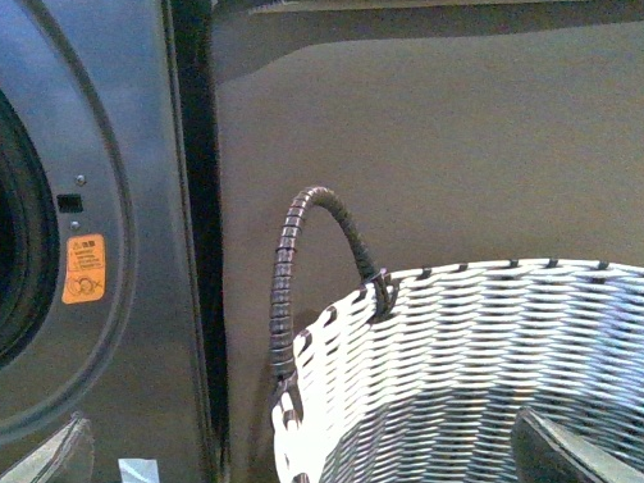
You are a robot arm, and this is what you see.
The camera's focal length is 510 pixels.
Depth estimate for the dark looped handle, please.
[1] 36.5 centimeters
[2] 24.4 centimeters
[2]
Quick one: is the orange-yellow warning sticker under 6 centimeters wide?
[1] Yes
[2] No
[1]
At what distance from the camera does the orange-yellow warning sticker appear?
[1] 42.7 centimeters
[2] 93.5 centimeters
[1]
